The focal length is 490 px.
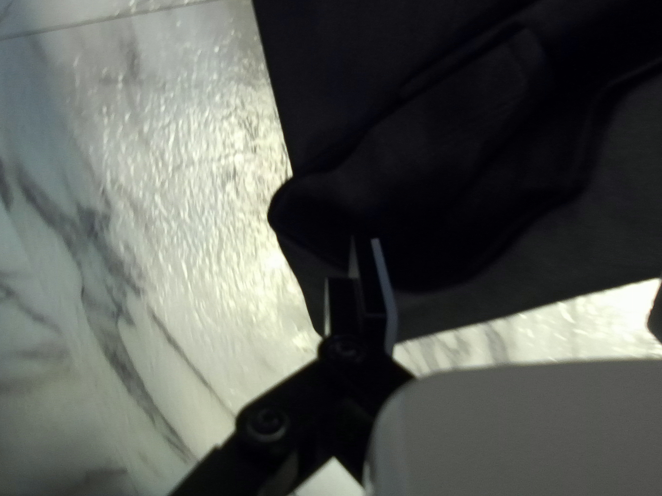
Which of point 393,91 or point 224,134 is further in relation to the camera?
point 224,134

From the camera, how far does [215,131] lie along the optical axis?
22.0 centimetres

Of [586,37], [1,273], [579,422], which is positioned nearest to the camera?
[579,422]

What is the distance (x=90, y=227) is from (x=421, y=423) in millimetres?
225

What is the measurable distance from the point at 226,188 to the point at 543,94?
0.135 metres

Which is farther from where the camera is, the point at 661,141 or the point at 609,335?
the point at 609,335

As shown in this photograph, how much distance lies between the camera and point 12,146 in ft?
0.779

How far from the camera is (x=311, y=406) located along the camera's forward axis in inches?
3.98

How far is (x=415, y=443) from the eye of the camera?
7.3 cm

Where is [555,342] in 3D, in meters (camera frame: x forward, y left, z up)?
(0.243, -0.106, -0.045)

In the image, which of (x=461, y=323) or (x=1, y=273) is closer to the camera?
(x=461, y=323)

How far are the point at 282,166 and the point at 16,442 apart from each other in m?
0.289

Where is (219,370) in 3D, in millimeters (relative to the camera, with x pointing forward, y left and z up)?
(283, 63, -70)

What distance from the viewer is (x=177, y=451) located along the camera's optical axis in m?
0.320

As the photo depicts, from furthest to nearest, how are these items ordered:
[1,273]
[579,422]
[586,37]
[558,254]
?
[1,273], [558,254], [586,37], [579,422]

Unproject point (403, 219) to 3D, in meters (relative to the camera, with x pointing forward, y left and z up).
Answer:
(0.214, -0.030, 0.012)

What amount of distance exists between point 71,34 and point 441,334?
0.703 ft

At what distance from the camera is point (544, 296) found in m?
0.223

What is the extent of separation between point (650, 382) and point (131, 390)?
11.28 inches

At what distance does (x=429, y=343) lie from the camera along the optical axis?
25.4cm

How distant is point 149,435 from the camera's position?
31.7cm

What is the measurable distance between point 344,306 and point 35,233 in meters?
0.205

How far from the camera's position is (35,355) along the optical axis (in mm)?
299
